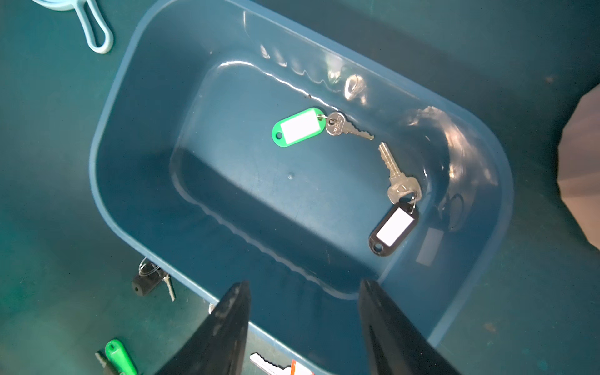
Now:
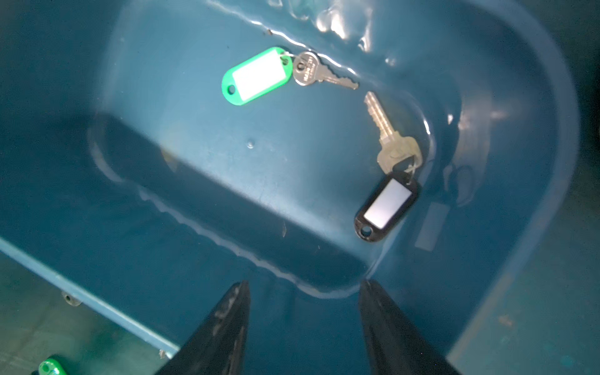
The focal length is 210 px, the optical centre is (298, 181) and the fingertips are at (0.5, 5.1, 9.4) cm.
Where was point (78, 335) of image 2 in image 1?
[139, 321]
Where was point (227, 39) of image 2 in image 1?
[277, 99]
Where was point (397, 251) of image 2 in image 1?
[402, 264]
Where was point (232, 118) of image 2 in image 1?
[278, 156]
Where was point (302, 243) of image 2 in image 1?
[327, 254]
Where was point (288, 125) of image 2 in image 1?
[320, 164]
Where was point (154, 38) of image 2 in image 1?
[224, 96]
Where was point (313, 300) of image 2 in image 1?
[335, 300]
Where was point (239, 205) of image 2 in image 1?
[279, 221]
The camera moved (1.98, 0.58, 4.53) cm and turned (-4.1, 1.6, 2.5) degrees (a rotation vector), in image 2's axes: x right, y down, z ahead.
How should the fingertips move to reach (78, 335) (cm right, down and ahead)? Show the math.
In image 1: (139, 321)
Lens distortion: small
Without the rotation = (139, 321) rotated by (4.1, -1.6, -2.5) degrees = (143, 309)
Shift in x = 143 - 78 = 65 px
Pixels from centre = 143 - 298 = -155 px
Depth = (focal length * move right - pixels from centre * move ahead) / shift = (210 * 1.98 - (-155) * 4.53) / 65 = (415.8 - (-702.15)) / 65 = 1117.95 / 65 = 17.2 cm
Right of the camera: about -18.0 cm
Down from the camera: about 11.7 cm
From the fingertips = (right, down, depth) - fingertips = (-18.0, 11.7, 17.2) - (0.5, 5.1, 9.4) = (-18.5, 6.6, 7.8) cm
Is that point where the fingertips would close? no
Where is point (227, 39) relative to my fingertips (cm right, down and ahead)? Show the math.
In image 1: (277, 99)
Lens distortion: small
Without the rotation = (277, 99) rotated by (4.1, -1.6, -2.5) degrees = (266, 82)
Shift in y = 82 - 39 = 43 px
Pixels from centre = 82 - 181 = -99 px
Depth = (focal length * move down - pixels from centre * move ahead) / shift = (210 * 0.58 - (-99) * 4.53) / 43 = (121.8 - (-448.47)) / 43 = 570.27 / 43 = 13.3 cm
Right of the camera: about -4.5 cm
Down from the camera: about -8.4 cm
From the fingertips = (right, down, depth) - fingertips = (-4.5, -8.4, 13.3) - (0.5, 5.1, 9.4) = (-5.0, -13.5, 3.9) cm
Is that point where the fingertips would close? no
